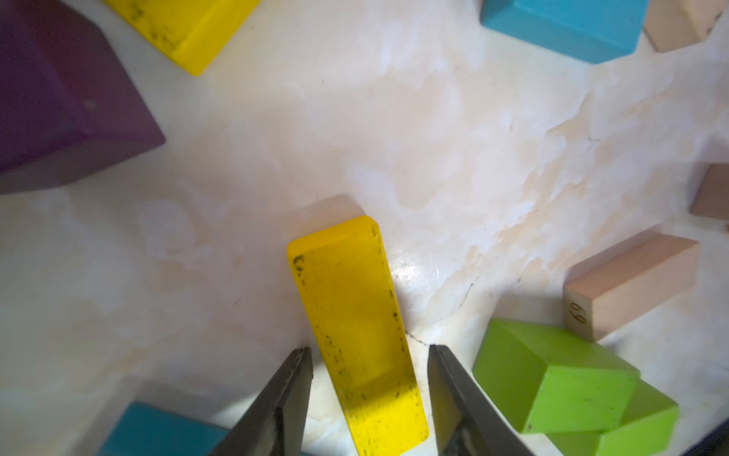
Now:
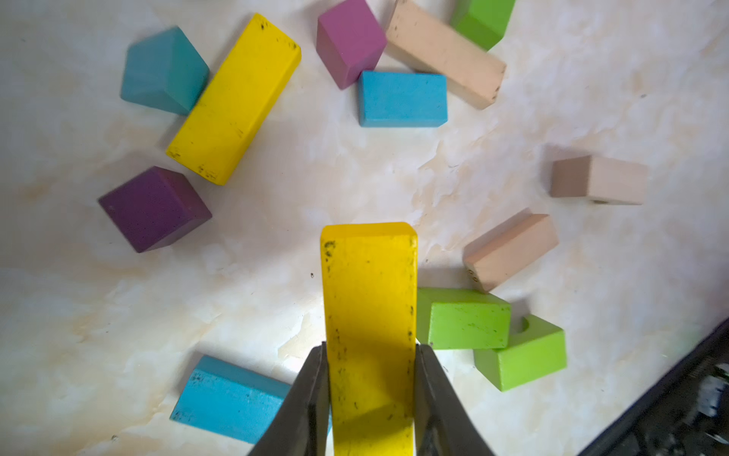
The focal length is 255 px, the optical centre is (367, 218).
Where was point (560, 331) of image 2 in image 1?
[675, 406]
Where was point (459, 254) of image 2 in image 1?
[561, 277]
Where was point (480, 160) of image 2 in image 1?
[630, 139]
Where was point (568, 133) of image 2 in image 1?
out of view
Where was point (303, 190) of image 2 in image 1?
[357, 127]
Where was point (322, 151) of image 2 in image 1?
[404, 55]
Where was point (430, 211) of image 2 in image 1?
[545, 206]
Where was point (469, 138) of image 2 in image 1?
[628, 98]
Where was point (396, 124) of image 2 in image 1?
[550, 35]
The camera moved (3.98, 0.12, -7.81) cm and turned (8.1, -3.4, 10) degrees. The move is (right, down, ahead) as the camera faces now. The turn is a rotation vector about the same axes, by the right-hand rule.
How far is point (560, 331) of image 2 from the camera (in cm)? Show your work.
In image 1: (675, 406)
Lens distortion: small, but non-square pixels can throw off triangulation
Depth by eye ≈ 18.8 cm
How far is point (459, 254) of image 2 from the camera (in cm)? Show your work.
In image 1: (561, 277)
Lens distortion: small
Corrected for the turn = (561, 277) rotated by (-8.1, 3.4, -10) degrees = (605, 281)
Parallax in x = 605 - 459 = 146 px
Pixels from centre = 605 - 367 = 238 px
Depth = (focal length × move right - pixels from centre × move ahead) / parallax = (255 × 3.98 - 238 × (-7.81)) / 146 = (1014.9 - (-1858.78)) / 146 = 2873.68 / 146 = 19.7 cm
